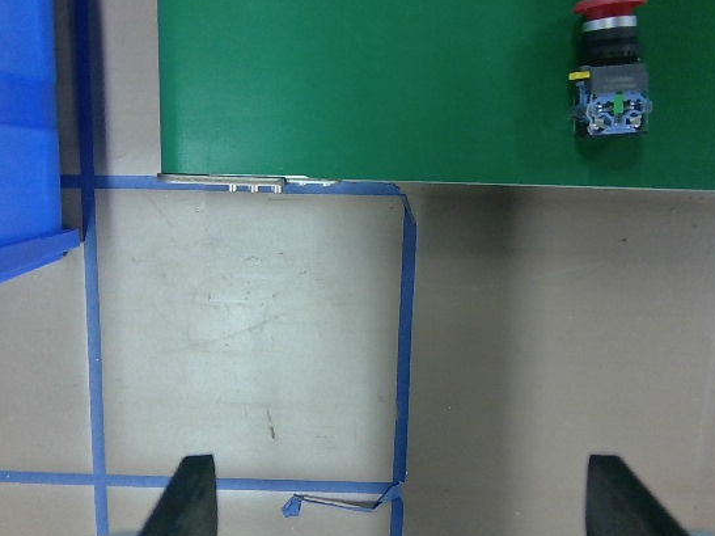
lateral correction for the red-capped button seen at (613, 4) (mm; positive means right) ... +129
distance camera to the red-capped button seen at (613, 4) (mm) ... 343
